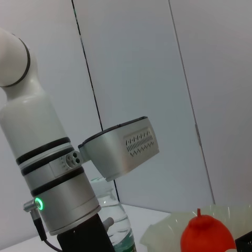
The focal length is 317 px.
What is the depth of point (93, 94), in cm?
100.4
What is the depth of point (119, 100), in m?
0.892
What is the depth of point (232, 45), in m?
0.557
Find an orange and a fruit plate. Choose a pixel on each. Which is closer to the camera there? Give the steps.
Orange: at (205, 236), depth ≈ 49.6 cm
Fruit plate: at (164, 233), depth ≈ 56.3 cm
Compare the depths: 49.6 < 56.3
Closer to the camera: orange
